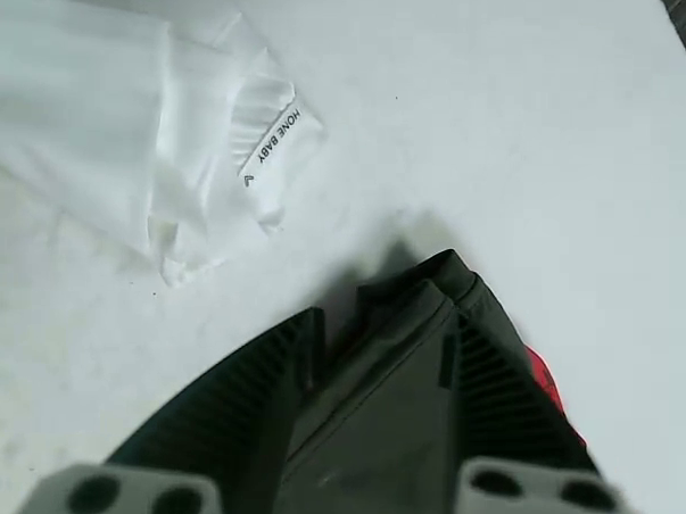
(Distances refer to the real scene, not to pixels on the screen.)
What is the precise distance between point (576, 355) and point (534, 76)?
0.176 meters

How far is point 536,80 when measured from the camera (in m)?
0.286

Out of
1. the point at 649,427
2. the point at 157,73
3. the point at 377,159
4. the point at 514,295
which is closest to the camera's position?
the point at 157,73

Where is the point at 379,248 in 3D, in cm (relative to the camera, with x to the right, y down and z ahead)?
(2.0, -0.5, 27.6)

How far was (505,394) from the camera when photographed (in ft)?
0.320

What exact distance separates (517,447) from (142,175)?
20.4 cm

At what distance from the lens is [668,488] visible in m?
0.377

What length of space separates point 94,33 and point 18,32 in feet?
0.095

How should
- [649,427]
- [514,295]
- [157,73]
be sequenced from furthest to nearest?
[649,427] → [514,295] → [157,73]

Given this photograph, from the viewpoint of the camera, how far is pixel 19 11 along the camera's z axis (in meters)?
0.210

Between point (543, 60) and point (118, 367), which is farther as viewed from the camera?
point (543, 60)

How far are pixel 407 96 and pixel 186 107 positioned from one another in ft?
0.362

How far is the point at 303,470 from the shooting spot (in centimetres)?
24.1

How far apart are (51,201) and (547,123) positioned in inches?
10.20

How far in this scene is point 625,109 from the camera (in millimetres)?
308

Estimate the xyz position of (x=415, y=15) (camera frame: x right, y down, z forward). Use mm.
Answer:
(37, -122, 259)

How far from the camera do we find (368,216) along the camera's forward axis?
27.1 centimetres

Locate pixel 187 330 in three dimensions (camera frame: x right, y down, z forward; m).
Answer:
(-0.077, 0.036, 0.254)

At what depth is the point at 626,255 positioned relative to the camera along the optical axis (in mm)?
328

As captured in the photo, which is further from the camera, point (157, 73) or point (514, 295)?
point (514, 295)

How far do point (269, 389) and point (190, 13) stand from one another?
0.625ft

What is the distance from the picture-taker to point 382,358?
238 millimetres
